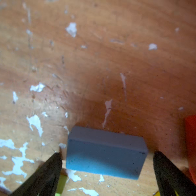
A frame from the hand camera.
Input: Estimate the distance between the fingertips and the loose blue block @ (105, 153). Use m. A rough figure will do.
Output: 0.02 m
